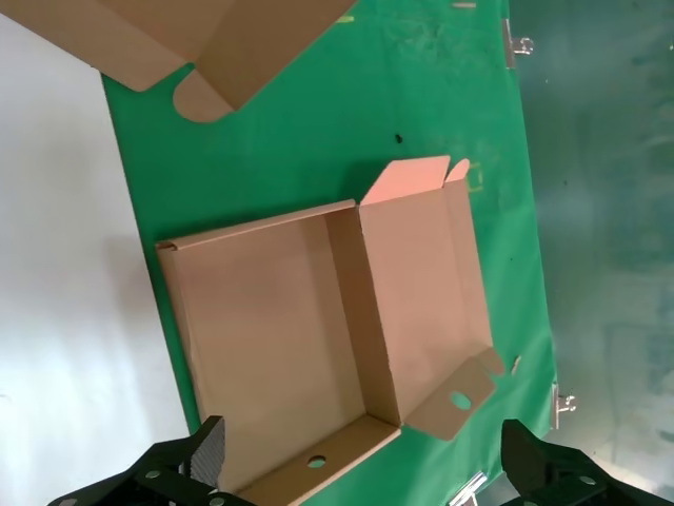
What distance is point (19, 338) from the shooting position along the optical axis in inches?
10.34

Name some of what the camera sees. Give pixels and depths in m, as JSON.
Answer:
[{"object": "box", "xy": [274, 327], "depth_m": 0.363}]

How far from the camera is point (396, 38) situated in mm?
459

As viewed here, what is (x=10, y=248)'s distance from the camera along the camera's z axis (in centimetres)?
26.2

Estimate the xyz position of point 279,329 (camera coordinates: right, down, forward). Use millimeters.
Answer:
(-53, 65, 366)

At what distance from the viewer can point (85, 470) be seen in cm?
28.1

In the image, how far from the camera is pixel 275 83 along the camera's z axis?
0.37 meters

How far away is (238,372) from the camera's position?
34.3 centimetres

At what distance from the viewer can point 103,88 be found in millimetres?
296

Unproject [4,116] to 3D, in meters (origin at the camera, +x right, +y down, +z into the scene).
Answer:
(-0.218, -0.091, 0.266)

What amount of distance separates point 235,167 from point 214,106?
0.168 feet

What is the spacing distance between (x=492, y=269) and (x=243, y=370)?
14.30 inches

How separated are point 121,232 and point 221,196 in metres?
0.08

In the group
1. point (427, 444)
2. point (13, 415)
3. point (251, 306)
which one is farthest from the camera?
point (427, 444)

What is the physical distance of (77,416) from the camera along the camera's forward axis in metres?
0.28

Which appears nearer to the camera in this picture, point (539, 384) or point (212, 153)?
point (212, 153)

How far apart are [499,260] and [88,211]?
48.7cm
